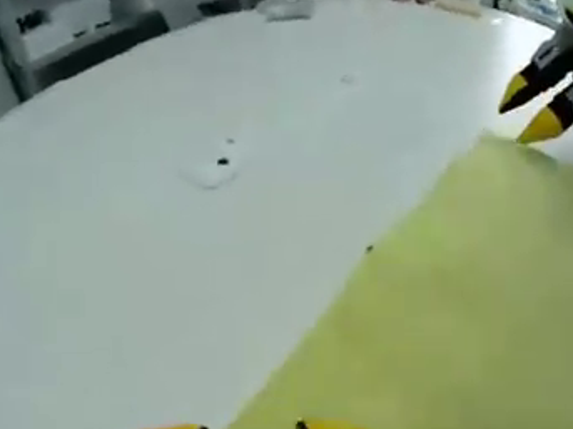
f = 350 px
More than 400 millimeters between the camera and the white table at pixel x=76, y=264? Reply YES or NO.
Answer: NO
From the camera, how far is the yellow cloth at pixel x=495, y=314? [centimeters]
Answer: 17.5
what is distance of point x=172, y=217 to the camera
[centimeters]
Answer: 25.5
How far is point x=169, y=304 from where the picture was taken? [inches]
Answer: 7.8
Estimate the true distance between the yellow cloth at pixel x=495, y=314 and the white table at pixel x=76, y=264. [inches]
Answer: 11.1
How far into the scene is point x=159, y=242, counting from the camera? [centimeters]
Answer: 23.7
